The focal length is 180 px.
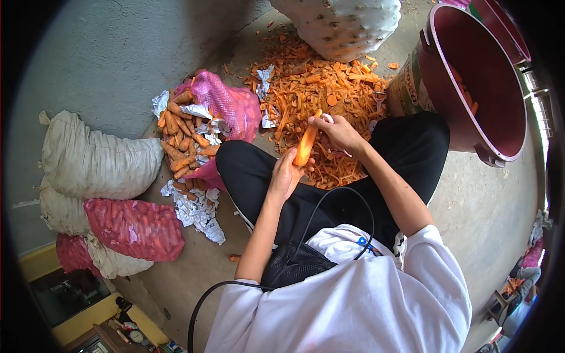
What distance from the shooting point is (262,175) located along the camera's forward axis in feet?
1.419

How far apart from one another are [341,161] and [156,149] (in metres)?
1.027

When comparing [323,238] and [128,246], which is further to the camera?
[128,246]

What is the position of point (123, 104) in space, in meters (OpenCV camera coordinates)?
(-0.942, -0.429, 0.684)

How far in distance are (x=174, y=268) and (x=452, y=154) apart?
6.519ft

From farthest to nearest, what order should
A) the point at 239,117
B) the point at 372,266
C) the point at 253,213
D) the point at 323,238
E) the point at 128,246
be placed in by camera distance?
the point at 128,246 > the point at 239,117 > the point at 253,213 > the point at 323,238 > the point at 372,266

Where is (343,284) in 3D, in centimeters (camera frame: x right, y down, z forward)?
(9.5, 17.0, 24.0)

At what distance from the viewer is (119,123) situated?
76.6cm

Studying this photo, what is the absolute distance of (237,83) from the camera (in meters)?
0.830

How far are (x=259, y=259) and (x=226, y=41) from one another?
1113mm

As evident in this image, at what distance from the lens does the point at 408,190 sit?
282mm

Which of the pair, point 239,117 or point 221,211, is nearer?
point 239,117

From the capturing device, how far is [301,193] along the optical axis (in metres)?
0.440

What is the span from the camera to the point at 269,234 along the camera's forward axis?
0.384m

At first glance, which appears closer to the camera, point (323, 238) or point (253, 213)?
point (323, 238)

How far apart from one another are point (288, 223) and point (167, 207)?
2.906 feet

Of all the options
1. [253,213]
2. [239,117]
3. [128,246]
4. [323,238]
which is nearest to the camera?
[323,238]

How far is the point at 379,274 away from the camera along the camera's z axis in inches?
8.94

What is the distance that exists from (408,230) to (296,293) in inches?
9.58

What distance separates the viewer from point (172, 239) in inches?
34.17

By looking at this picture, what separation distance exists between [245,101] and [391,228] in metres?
0.643

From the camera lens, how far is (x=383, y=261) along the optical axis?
0.265m

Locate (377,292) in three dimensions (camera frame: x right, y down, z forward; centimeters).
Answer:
(13.1, 16.0, 19.0)
